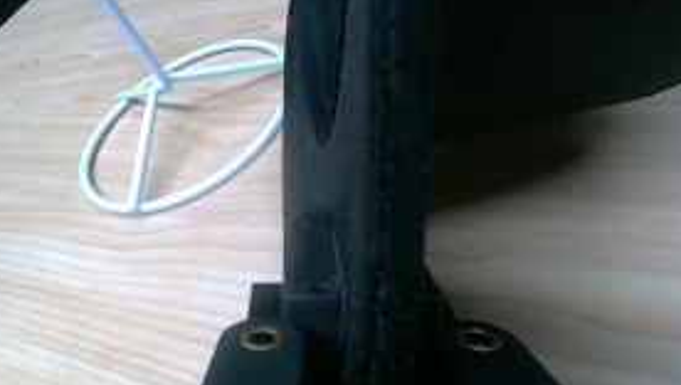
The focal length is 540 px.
**What's the z-distance of the surface at (13,364) from the camera, in cm?**
22.1 centimetres

**What distance separates the surface at (396,235) from the camera, in cm?**
5.8 centimetres

**What's the camera depth reading for the surface at (408,346), in cm?**
6.1 centimetres

**Which is the more faraway one, the surface at (210,235) or the surface at (561,292)?**
The surface at (210,235)

**What depth would a depth sensor at the camera report for the surface at (321,376), in cm?**
7.8 centimetres

**In this picture, how far from the camera is the surface at (196,60), in cm?**
34.9 centimetres

